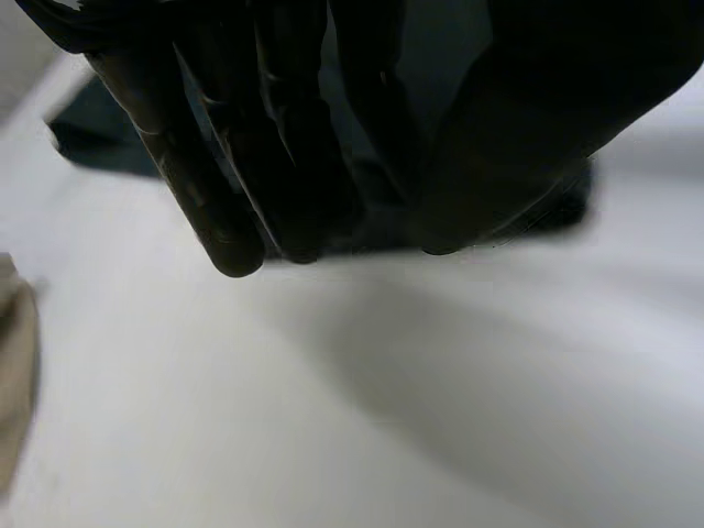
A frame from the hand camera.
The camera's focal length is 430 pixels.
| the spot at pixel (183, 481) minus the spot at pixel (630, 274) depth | 1.5 inches |
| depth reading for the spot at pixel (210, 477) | 8.8 inches |
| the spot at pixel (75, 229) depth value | 15.4 inches |
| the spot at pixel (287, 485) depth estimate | 8.2 inches |
